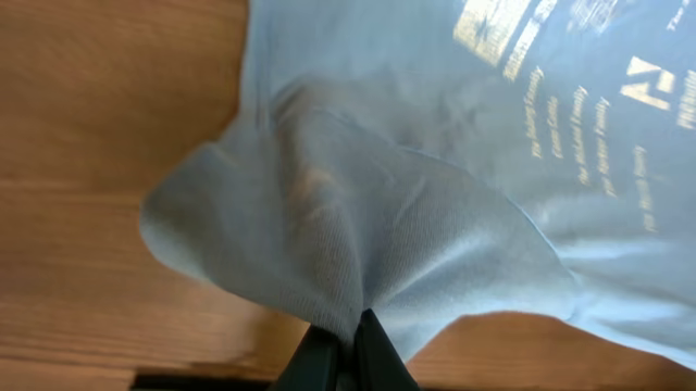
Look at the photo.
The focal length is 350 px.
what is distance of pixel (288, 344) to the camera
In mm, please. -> approximately 372mm
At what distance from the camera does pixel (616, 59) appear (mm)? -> approximately 307mm
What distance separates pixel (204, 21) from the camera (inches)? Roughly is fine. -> approximately 10in
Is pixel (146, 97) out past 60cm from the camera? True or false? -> false
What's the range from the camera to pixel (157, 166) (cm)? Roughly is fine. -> approximately 29cm
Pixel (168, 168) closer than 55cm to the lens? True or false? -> true
